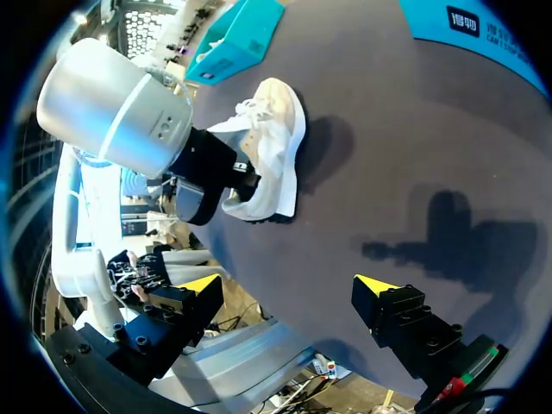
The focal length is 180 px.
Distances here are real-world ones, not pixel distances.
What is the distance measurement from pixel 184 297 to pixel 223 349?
25.23 inches

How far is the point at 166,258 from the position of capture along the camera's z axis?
145.4 cm

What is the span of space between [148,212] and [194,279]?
379.8 cm

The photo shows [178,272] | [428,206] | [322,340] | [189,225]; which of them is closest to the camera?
[428,206]

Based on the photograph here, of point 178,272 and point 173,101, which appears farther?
point 178,272

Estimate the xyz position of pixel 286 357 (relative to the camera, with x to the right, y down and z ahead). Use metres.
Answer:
(-0.006, 0.577, 0.550)

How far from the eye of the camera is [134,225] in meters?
3.77

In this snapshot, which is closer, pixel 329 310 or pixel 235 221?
pixel 329 310

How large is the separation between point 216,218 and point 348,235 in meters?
0.42

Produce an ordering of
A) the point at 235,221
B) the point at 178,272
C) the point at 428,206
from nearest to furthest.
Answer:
1. the point at 428,206
2. the point at 235,221
3. the point at 178,272

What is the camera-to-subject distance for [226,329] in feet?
6.33

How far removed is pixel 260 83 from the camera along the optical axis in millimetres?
396

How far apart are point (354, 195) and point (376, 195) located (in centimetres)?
3.5

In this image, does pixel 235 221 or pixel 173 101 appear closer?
pixel 173 101

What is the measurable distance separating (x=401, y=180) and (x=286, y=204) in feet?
0.63

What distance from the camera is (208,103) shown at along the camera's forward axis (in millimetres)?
618

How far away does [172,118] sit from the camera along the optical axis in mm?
128

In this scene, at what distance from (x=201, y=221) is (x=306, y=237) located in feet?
0.60

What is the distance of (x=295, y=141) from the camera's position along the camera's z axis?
29.6cm

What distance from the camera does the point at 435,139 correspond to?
0.17 meters

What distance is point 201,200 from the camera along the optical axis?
19.8 centimetres

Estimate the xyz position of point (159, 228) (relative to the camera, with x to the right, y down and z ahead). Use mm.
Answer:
(-3236, 405, 3704)

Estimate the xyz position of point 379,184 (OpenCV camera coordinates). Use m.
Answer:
(0.129, -0.040, 0.233)
